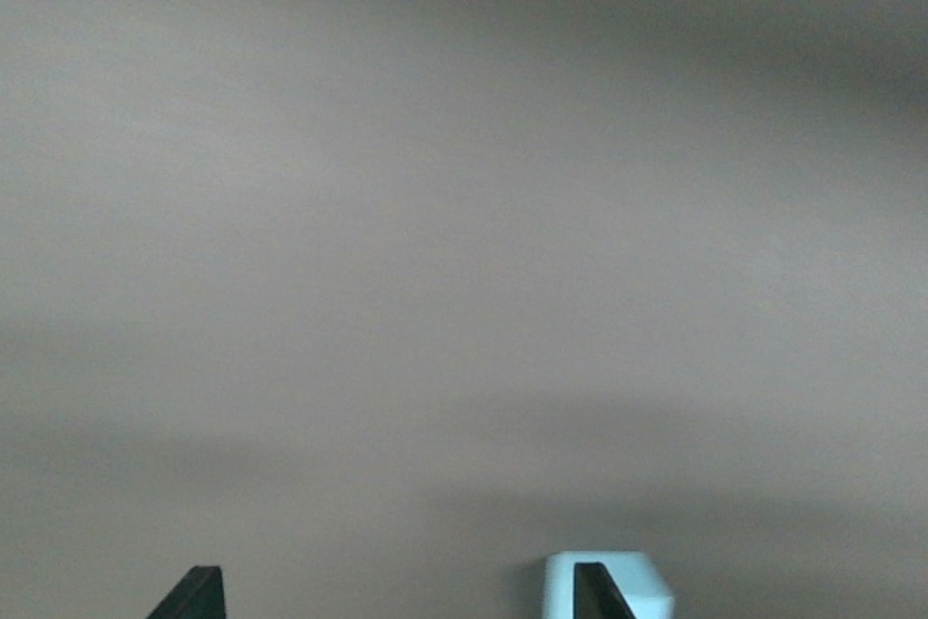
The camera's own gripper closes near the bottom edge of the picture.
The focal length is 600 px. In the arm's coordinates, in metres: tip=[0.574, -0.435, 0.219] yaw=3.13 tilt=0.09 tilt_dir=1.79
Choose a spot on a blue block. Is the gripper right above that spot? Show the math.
Blue block: at (635, 575)
Where the gripper would land: (415, 411)
Gap right in the image ≈ 0.144 m
Gap up in the image ≈ -0.112 m
Image right, in the arm's axes = (cos(yaw), sin(yaw)) = (cos(3.13), sin(3.13)) = (-1.000, 0.012)
Image up, in the arm's axes = (-sin(yaw), cos(yaw)) = (-0.012, -1.000)
Move = gap right × image right + gap up × image up = 0.144 × (-1.000, 0.012) + (-0.112) × (-0.012, -1.000) = (-0.143, 0.114) m
Target = tip + move = (0.574, -0.435) + (-0.143, 0.114) = (0.431, -0.321) m
Length of the move = √((-0.143)² + 0.114²) = 0.183 m
Lined up (within 0.02 m)? 0.183 ≥ 0.02, so no
